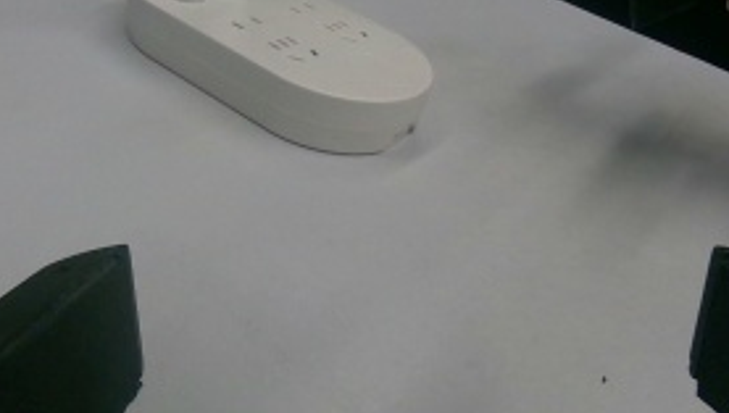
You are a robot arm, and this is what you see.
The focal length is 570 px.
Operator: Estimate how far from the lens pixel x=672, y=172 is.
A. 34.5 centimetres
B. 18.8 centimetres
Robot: A
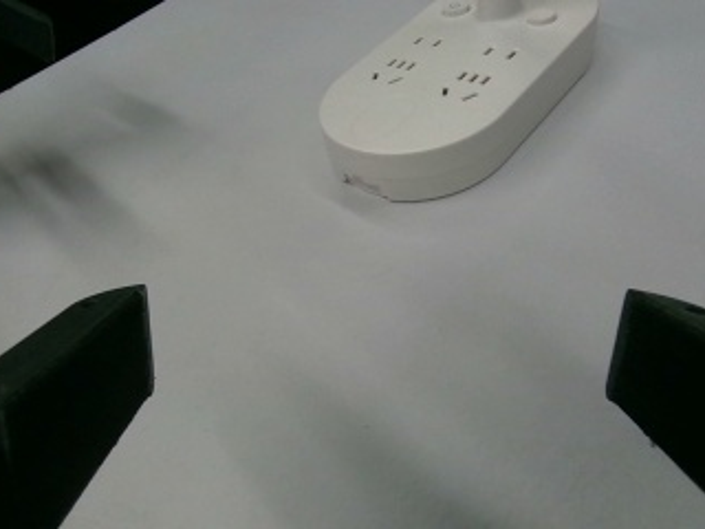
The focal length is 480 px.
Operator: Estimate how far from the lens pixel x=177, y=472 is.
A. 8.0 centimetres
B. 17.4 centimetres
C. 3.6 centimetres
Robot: B
